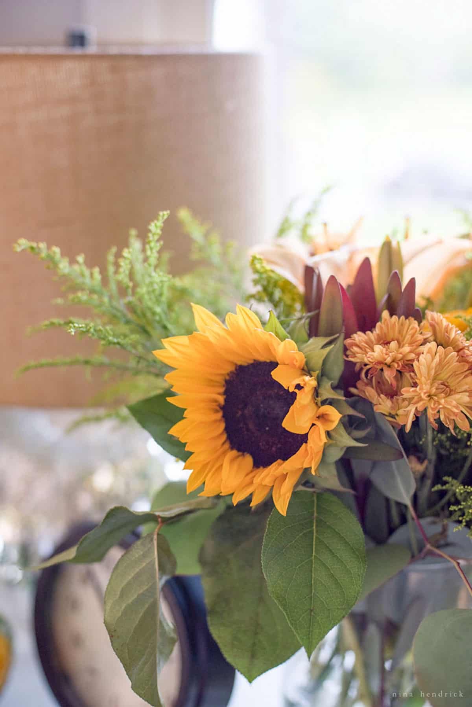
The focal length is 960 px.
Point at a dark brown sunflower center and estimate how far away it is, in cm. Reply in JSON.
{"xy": [259, 414], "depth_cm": 55.7}
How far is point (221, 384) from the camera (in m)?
0.567
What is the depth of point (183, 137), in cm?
81.5
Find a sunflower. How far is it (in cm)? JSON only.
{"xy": [246, 408], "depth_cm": 56.1}
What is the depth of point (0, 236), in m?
0.815
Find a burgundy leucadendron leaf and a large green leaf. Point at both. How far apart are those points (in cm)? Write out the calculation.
Burgundy leucadendron leaf: pixel (364, 297), depth ≈ 59.5 cm
Large green leaf: pixel (120, 530), depth ≈ 61.3 cm
Difference across the image ≈ 21.3 cm
Depth difference = 61.3 - 59.5 = 1.8 cm
Straight-line distance = sqrt(difference across the image^2 + depth difference^2) = sqrt(21.3^2 + 1.8^2) = 21.4 cm
